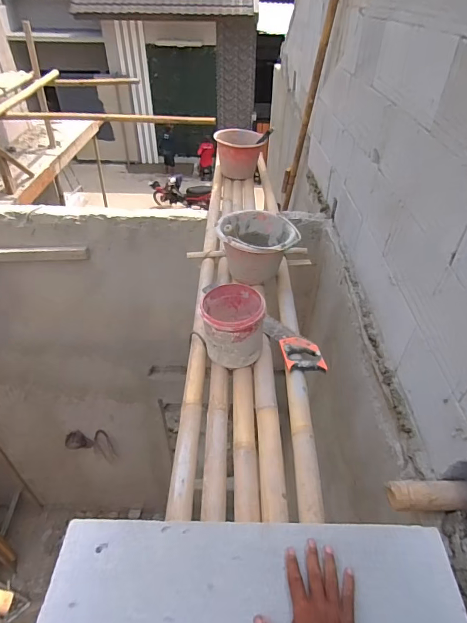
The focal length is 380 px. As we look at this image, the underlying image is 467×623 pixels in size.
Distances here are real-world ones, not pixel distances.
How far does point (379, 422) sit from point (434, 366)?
0.312 meters

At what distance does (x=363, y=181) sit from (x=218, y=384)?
951 mm

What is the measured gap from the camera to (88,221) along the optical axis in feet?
6.267

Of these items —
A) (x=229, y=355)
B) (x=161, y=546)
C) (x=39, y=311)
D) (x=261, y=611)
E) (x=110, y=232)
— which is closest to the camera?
(x=261, y=611)

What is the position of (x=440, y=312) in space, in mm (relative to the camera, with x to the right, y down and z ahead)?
(490, 2, 904)

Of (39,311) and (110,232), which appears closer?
(110,232)

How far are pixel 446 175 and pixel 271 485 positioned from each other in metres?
0.833

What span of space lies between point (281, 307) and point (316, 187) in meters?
1.105

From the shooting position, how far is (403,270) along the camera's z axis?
1118 millimetres

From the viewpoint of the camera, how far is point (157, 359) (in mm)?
2632

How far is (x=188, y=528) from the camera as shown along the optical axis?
623 millimetres

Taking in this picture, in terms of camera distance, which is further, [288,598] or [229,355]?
[229,355]

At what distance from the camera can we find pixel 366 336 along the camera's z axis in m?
1.289

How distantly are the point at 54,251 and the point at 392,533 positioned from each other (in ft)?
6.480

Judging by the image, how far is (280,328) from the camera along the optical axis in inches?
49.38

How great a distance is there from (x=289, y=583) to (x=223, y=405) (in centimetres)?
54.3

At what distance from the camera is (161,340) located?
2.509 m

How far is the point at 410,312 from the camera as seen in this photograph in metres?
1.052

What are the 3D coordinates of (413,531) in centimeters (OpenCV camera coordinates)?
(28.8, 35.1, 60.8)

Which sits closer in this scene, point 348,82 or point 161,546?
point 161,546

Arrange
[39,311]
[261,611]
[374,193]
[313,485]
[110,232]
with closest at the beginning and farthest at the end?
[261,611]
[313,485]
[374,193]
[110,232]
[39,311]

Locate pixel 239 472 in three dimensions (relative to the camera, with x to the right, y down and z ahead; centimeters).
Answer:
(1.6, 39.3, 93.3)

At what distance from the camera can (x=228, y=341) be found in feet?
3.562
